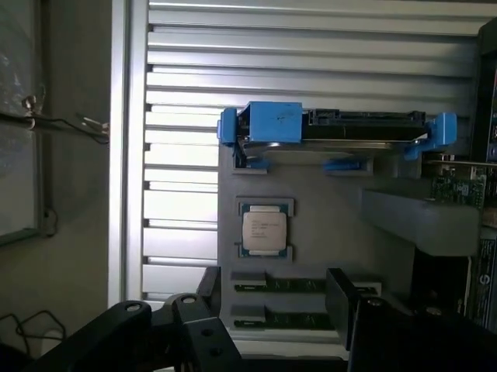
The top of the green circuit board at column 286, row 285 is one inch above the tabletop.
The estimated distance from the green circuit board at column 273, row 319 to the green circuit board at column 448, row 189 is eight inches.
